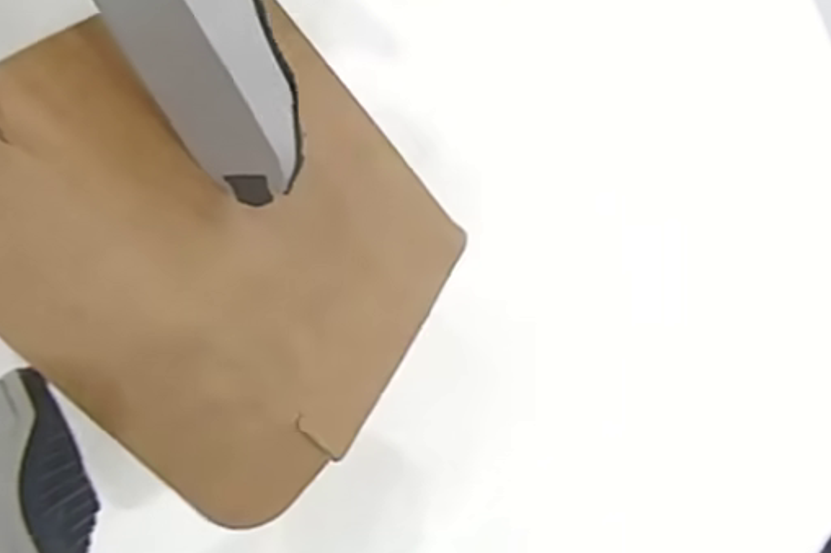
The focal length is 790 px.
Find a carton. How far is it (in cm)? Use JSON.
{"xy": [116, 307], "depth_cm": 12.7}
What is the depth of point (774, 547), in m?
0.360
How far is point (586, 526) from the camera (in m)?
0.310
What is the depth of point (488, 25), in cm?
29.7
